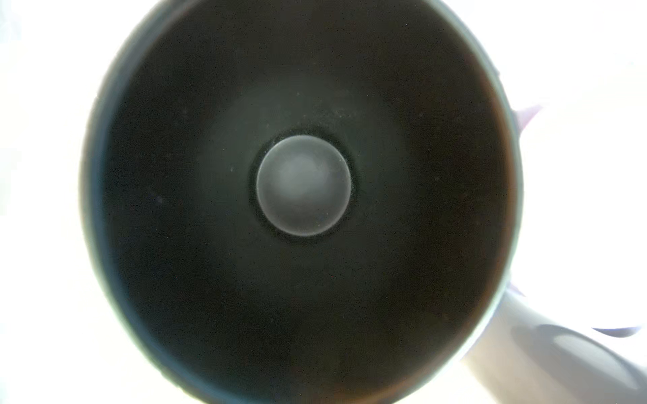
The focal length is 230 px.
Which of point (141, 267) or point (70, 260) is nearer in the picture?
point (141, 267)

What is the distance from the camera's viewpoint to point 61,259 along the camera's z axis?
171 millimetres

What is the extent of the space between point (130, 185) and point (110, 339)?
0.634 feet

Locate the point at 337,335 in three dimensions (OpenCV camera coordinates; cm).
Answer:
(0.7, 4.3, 7.6)

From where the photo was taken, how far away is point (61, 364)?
175 mm

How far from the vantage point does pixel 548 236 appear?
0.568ft

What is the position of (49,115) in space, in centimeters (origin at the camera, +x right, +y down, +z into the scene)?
(-19.3, -5.6, 16.4)

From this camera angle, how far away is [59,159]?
0.166 metres

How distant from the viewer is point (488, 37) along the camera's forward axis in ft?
0.547

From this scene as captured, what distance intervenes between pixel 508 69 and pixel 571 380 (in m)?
0.182

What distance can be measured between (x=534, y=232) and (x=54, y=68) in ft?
1.223

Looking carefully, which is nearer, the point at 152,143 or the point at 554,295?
the point at 152,143

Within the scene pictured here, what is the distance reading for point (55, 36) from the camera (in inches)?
6.35

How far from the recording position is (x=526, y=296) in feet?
0.573

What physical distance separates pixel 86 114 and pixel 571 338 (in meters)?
0.336

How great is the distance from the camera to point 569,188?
0.561ft

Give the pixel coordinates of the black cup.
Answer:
(301,185)
